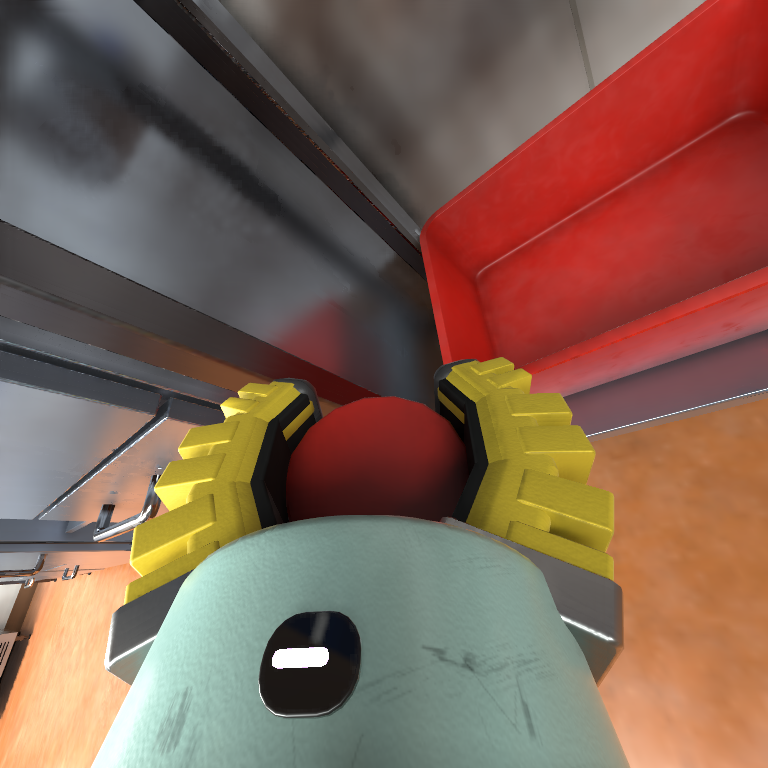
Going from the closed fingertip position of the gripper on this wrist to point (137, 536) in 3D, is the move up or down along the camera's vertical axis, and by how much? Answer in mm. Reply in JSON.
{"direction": "down", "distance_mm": 19}

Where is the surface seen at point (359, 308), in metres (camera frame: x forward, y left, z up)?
(0.478, 0.036, 0.110)

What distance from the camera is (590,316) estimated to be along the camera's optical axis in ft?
1.423

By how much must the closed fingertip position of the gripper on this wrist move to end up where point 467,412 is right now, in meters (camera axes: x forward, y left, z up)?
(-0.026, -0.025, 0.004)

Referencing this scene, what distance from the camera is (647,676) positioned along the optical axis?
446mm

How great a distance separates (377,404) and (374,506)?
0.115ft

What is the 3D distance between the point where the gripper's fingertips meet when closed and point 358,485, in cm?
3.0

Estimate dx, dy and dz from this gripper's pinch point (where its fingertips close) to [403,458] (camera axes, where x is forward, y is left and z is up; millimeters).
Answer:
(-20, -8, -10)

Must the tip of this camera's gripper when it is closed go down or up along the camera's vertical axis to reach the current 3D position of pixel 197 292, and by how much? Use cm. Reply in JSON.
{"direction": "up", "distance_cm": 9.1}

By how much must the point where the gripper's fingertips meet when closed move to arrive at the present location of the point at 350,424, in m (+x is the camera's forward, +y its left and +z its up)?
(-0.010, 0.009, -0.001)

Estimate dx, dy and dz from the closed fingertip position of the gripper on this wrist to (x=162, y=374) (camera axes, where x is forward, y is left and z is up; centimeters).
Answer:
(11.8, 15.7, 1.9)

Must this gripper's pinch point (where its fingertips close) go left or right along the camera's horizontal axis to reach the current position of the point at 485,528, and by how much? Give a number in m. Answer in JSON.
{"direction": "right", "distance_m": 0.021}

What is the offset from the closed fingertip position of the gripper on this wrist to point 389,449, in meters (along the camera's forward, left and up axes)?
(-0.018, -0.004, -0.008)

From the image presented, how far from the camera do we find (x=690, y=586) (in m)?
0.447

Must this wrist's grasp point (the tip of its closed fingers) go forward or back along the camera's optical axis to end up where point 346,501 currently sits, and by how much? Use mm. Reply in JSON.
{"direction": "back", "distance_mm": 27}

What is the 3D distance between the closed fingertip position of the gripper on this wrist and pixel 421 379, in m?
0.432

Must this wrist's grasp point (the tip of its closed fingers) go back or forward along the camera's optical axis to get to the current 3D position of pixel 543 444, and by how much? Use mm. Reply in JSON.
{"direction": "back", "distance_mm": 44}

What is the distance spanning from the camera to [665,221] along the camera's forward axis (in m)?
0.412

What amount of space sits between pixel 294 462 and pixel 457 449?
0.163 feet

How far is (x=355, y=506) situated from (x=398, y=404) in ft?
0.120
